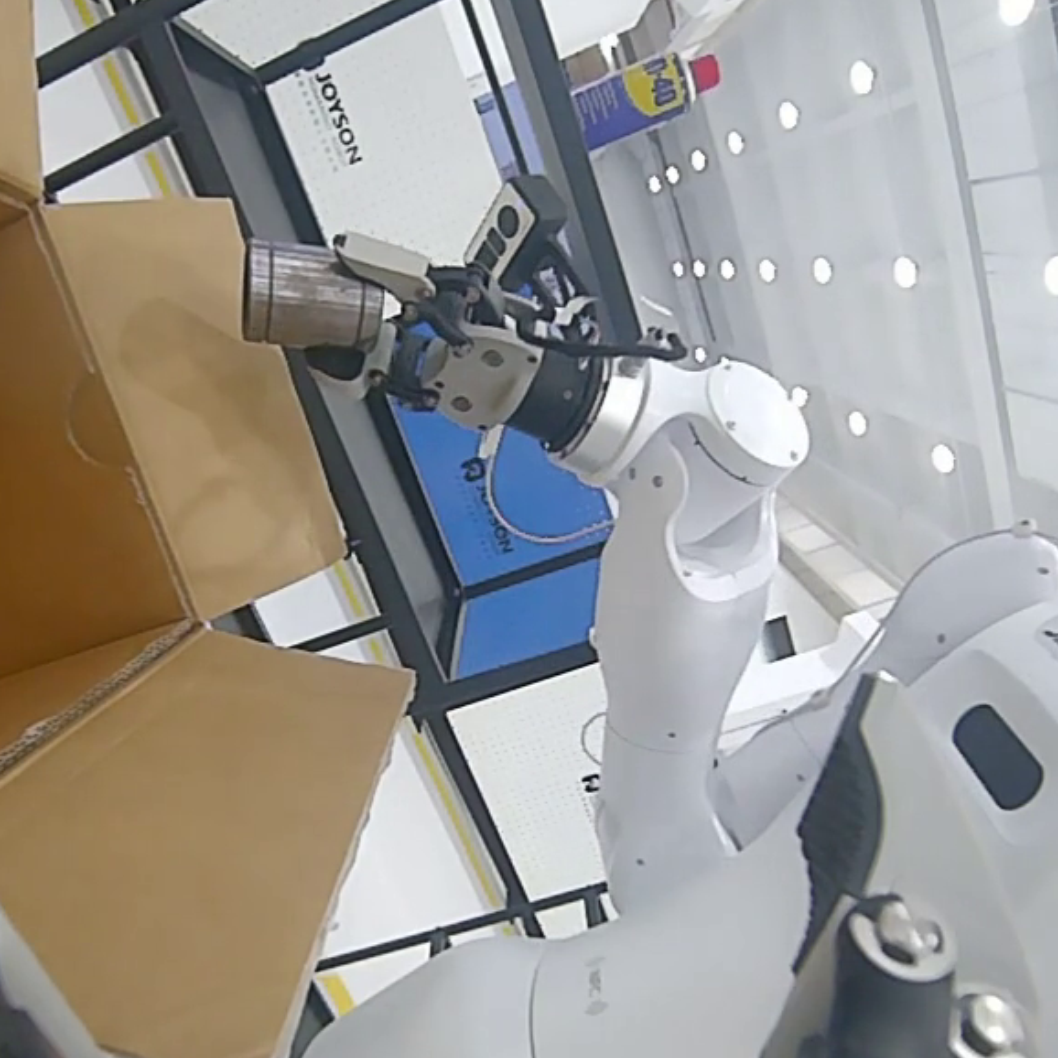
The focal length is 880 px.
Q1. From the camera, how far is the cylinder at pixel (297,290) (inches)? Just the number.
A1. 17

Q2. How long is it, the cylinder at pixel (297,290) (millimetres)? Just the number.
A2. 72

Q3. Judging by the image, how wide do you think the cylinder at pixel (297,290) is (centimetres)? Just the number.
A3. 5

